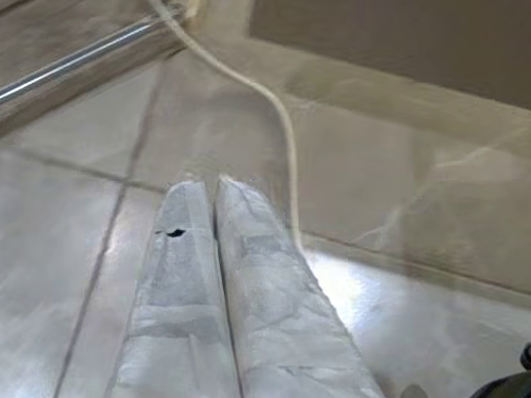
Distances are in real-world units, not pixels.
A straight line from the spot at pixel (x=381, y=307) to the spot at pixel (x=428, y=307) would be 0.045 meters long.
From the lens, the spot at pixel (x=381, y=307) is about 0.649 meters away.
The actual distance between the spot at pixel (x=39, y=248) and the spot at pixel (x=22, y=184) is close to 0.067 meters.
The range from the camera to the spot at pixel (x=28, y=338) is 0.581 meters.
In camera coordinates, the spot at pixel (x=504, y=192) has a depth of 0.706 meters.
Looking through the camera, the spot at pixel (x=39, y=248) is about 0.607 meters away.
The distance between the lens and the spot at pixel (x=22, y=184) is 0.621 meters.
